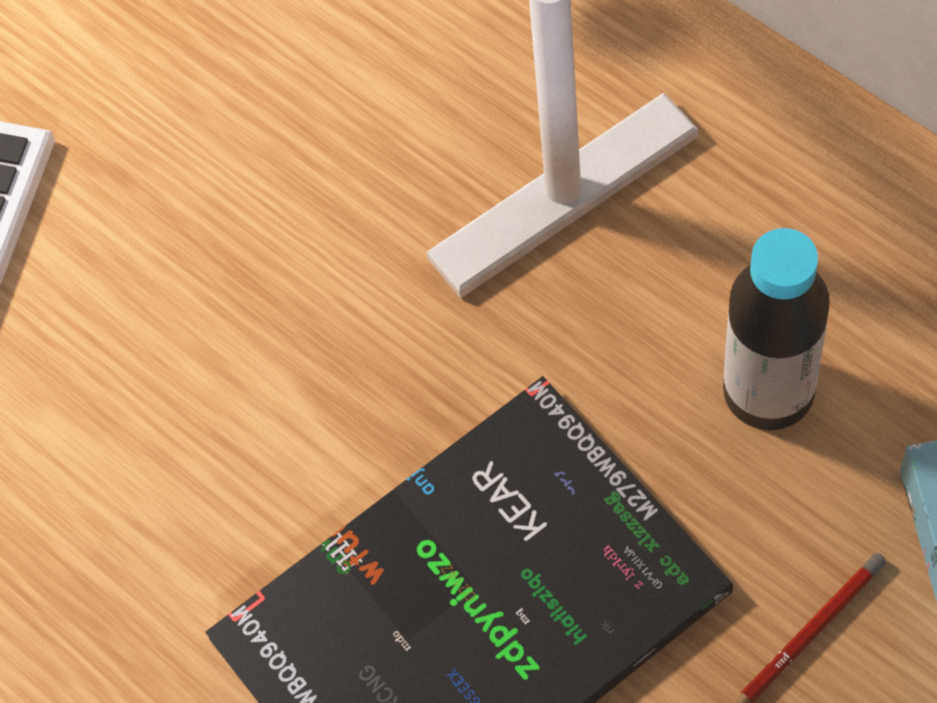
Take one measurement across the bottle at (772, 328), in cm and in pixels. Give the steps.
Actual size ≈ 4.5 cm
Edge pixels: (728, 323), (824, 334)
Size in the image = sqrt((824 - 728)^2 + (334 - 323)^2) = 97 px
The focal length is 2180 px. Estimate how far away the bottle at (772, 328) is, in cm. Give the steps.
Distance = focal length * actual size / size in the image = 2180 * 4.5 / 97 = 101.1 cm
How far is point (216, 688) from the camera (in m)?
1.077
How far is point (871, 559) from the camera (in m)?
1.074
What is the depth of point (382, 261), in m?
1.174
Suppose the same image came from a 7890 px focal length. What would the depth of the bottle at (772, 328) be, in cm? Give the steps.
Distance = focal length * actual size / size in the image = 7890 * 4.5 / 97 = 366.0 cm
